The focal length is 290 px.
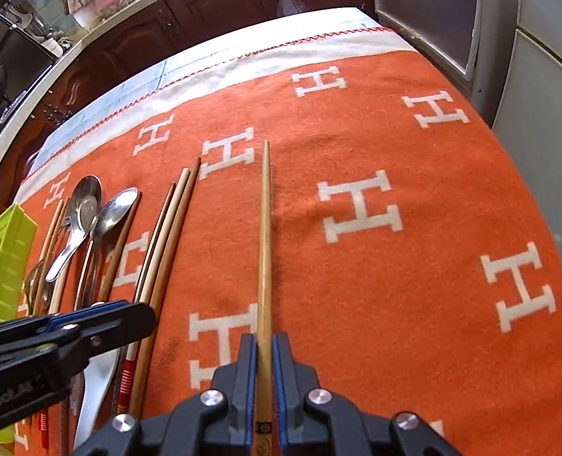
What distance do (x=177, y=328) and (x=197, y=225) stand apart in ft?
0.235

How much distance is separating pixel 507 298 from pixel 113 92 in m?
0.592

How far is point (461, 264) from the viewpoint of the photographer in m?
0.134

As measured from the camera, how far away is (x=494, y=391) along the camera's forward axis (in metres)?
0.096

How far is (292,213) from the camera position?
176mm

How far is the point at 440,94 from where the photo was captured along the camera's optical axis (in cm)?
20.3

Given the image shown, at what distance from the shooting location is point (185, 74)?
1.105 ft

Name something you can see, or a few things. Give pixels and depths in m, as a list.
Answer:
- orange cloth (355,133): 0.198 m

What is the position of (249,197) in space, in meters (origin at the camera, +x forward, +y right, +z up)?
(0.192, -0.021, 0.021)

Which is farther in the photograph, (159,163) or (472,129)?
(159,163)

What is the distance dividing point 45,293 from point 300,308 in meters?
0.241

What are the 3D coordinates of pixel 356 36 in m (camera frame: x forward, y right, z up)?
(0.282, 0.094, 0.236)

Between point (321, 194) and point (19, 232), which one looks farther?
point (19, 232)

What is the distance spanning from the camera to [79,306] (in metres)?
0.186

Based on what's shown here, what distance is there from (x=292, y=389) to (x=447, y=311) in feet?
0.313

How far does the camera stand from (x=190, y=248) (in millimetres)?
184

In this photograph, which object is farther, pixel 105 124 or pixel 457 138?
pixel 105 124

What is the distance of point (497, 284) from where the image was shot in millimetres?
122
